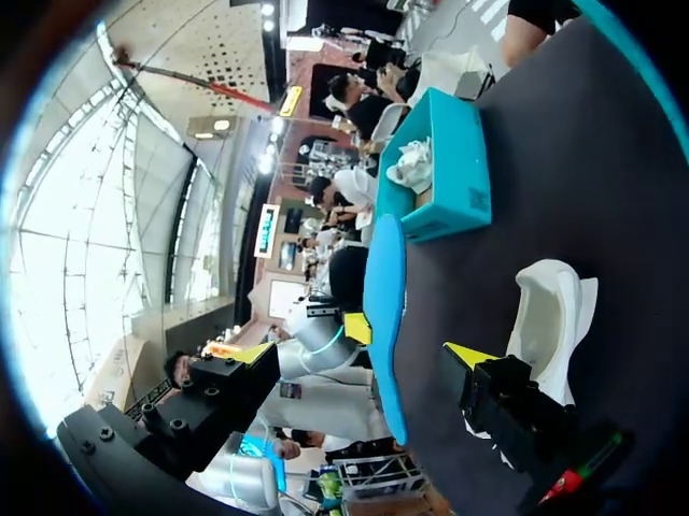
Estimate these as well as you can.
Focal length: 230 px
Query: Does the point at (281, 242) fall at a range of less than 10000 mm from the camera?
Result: yes
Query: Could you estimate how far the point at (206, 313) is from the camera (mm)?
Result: 5477 mm from the camera.
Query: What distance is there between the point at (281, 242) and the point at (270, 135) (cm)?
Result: Around 339.0 cm.
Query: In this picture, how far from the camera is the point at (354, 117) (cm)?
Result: It's about 149.8 cm away.
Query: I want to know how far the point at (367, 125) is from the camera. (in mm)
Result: About 1545 mm.
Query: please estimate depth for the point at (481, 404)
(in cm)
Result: 6.5 cm or so.
